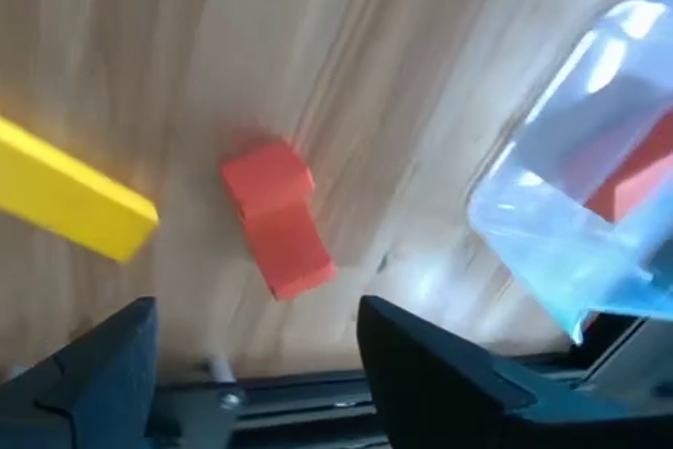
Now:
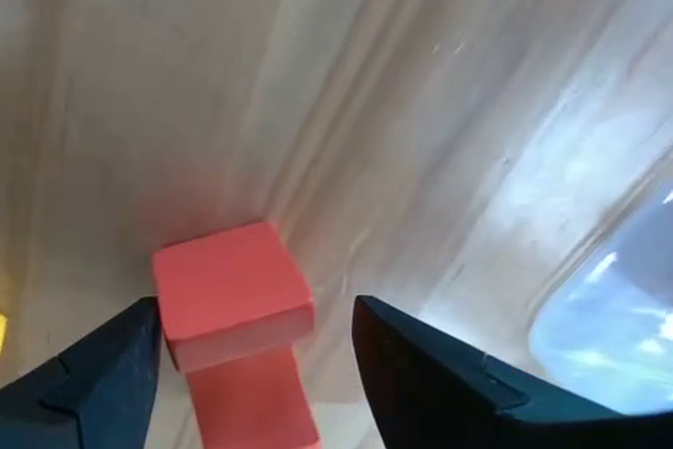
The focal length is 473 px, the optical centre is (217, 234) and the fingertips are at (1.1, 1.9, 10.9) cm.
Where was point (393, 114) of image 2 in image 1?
[364, 72]
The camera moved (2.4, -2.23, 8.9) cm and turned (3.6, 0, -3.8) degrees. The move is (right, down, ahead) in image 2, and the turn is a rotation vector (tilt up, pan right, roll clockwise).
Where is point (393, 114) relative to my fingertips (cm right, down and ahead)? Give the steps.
In image 1: (364, 72)
Lens distortion: small, but the parallax is too slight for a reliable depth
Estimated depth ~ 10.7 cm
Right of the camera = (x - centre x) * depth / focal length = (393 - 217) * 10.7 / 473 = 4.0 cm
Down from the camera = (y - centre y) * depth / focal length = (114 - 234) * 10.7 / 473 = -2.7 cm
Offset = (right, down, depth) - fingertips = (4.0, -2.7, 10.7) - (1.1, 1.9, 10.9) = (2.9, -4.6, -0.2) cm
Between the fingers? no
